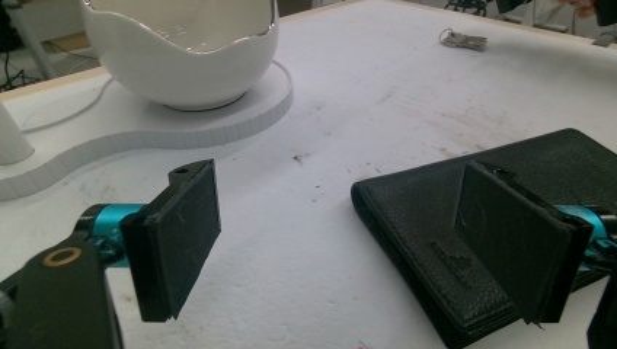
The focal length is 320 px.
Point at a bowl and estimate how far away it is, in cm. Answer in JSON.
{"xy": [168, 61], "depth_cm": 19.6}
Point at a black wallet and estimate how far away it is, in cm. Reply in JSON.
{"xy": [562, 165], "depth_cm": 20.3}
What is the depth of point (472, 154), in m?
0.208
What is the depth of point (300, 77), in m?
0.338
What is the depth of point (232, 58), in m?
0.211
